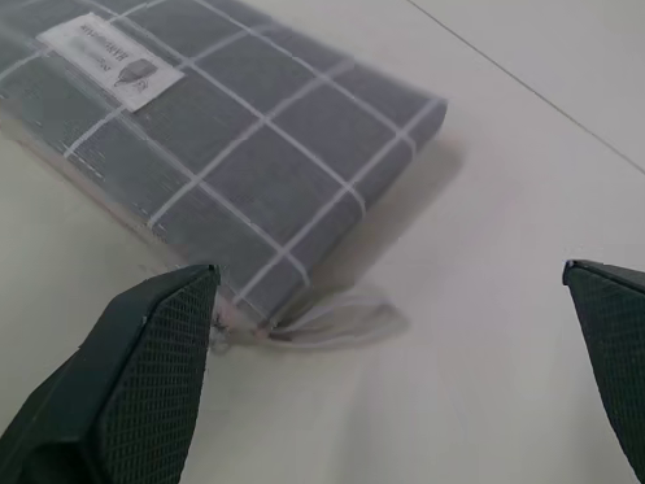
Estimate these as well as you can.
Q1. Can you tell if pixel (447, 344) is more than 0.11 metres away from the camera? True or false?
A1. true

Q2. Compute the depth of pixel (178, 148) in camera coordinates. Answer in a sentence.
A2. Looking through the camera, pixel (178, 148) is about 0.181 metres away.

Q3. Which one is closer to the lens, pixel (258, 334) or pixel (584, 151), in this image? Answer in a sentence.
A3. Out of pixel (258, 334) and pixel (584, 151), closest to the camera is pixel (258, 334).

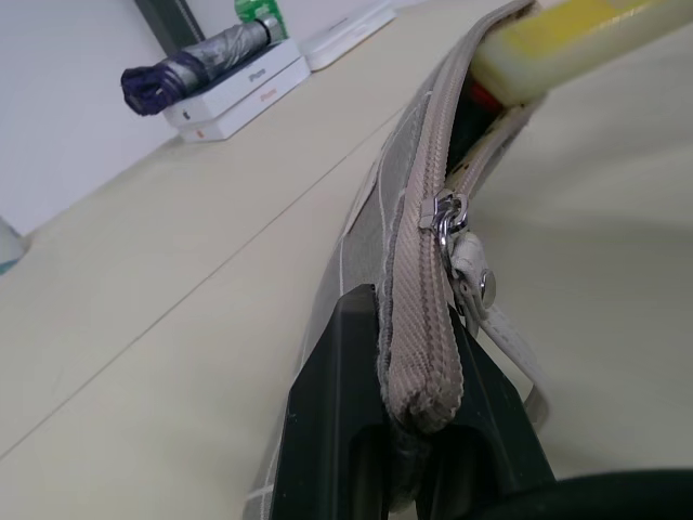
Q4. Can you tell if pixel (69, 379) is more than 0.6 metres away from the camera? True or false?
A4. false

Q5. Compute the depth of pixel (138, 52) in camera coordinates. Answer in a sentence.
A5. Looking through the camera, pixel (138, 52) is about 0.787 metres away.

Q6. Which one is closer to the lens, pixel (123, 16) or pixel (414, 498), in this image? Answer in a sentence.
A6. Out of pixel (123, 16) and pixel (414, 498), closest to the camera is pixel (414, 498).

